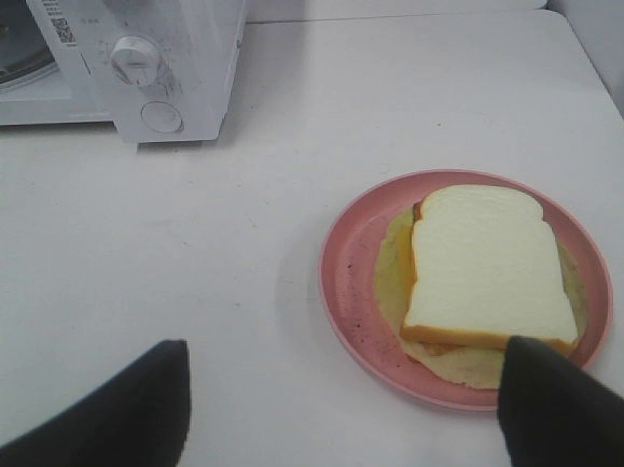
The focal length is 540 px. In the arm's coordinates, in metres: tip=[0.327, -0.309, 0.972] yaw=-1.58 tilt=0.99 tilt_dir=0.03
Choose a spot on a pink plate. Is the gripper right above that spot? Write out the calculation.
Pink plate: at (349, 279)
Going straight down, the gripper lands: below the image
Offset right in the image ~ -0.002 m
Offset up in the image ~ 0.173 m
Image right, in the arm's axes = (cos(yaw), sin(yaw)) = (cos(-1.58), sin(-1.58)) = (-0.009, -1.000)
Image up, in the arm's axes = (-sin(yaw), cos(yaw)) = (1.000, -0.009)
Move = offset right * image right + offset up * image up = -0.002 * (-0.009, -1.000) + 0.173 * (1.000, -0.009) = (0.173, 0.000) m
New position = tip + move = (0.327, -0.309) + (0.173, 0.000) = (0.500, -0.309) m
Length of the move = sqrt(0.173**2 + 0.000**2) = 0.173 m
Lined up (within 0.02 m)? 0.173 >= 0.02, so no
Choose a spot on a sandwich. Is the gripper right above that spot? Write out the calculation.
Sandwich: at (491, 271)
Going straight down, the gripper lands: below the image
Offset right in the image ~ 0.095 m
Offset up in the image ~ 0.147 m
Image right, in the arm's axes = (cos(yaw), sin(yaw)) = (cos(-1.58), sin(-1.58)) = (-0.009, -1.000)
Image up, in the arm's axes = (-sin(yaw), cos(yaw)) = (1.000, -0.009)
Move = offset right * image right + offset up * image up = 0.095 * (-0.009, -1.000) + 0.147 * (1.000, -0.009) = (0.146, -0.096) m
New position = tip + move = (0.327, -0.309) + (0.146, -0.096) = (0.473, -0.405) m
Length of the move = sqrt(0.146**2 + (-0.096)**2) = 0.175 m
Lined up (within 0.02 m)? 0.175 >= 0.02, so no
